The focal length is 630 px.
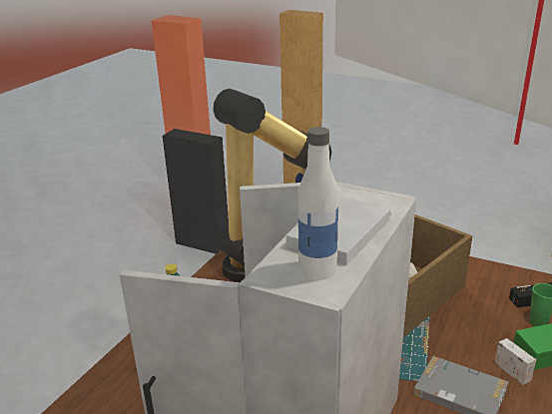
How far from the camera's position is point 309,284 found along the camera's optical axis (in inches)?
37.36

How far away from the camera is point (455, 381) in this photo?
1.445m

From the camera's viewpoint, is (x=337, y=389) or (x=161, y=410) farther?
(x=161, y=410)

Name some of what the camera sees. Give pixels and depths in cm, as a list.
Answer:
- bottle [317,210]: 90.3 cm
- book [461,389]: 142.1 cm
- box [515,361]: 146.1 cm
- cup [542,303]: 159.9 cm

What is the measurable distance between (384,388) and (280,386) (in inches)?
14.01

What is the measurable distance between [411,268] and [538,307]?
345mm

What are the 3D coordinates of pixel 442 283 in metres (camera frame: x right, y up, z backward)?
(0.459, -0.212, -1.701)

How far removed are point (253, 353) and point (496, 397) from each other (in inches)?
27.30

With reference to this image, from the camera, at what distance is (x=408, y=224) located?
46.40 inches

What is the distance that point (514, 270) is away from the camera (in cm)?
189.0

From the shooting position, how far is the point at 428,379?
4.770 ft

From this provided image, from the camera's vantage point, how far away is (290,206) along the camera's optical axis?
1.276m

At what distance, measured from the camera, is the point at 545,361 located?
58.94 inches

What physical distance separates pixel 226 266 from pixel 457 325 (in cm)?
69.5

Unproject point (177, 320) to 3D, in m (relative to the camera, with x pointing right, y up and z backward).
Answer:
(-0.157, -0.182, -1.008)

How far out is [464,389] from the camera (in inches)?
55.92

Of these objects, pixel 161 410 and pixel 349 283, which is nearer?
pixel 349 283
